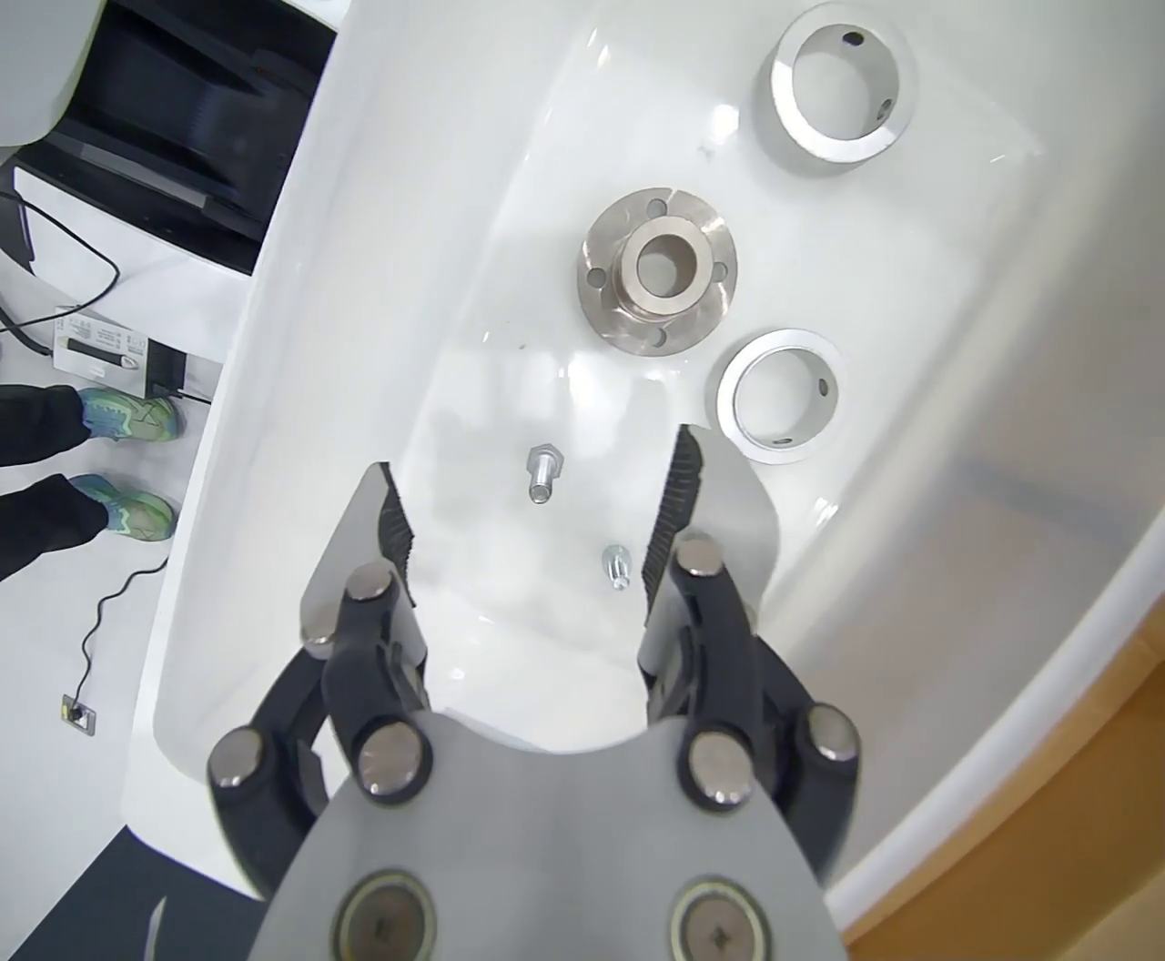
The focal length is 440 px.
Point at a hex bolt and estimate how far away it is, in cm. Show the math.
Location: (543, 461)
Edges: (545, 444), (545, 502)
Span in pixels = 502 - 444 = 58 px
True span: about 2.4 cm
Depth = focal length * true span / span in pixels = 440 * 2.4 / 58 = 18.2 cm
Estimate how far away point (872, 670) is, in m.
0.141
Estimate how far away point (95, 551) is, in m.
1.005
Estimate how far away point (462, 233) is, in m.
0.158
